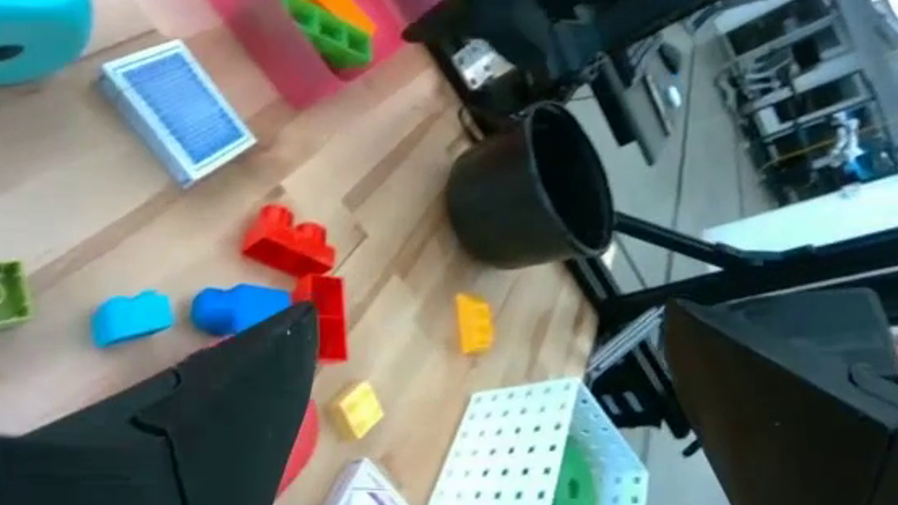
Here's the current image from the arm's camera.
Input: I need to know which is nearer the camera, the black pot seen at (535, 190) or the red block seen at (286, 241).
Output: the red block
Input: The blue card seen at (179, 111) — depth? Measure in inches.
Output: 14.4 in
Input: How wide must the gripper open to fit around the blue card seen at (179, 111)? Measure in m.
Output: 0.092 m
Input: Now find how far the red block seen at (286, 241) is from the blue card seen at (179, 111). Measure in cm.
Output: 11.6 cm
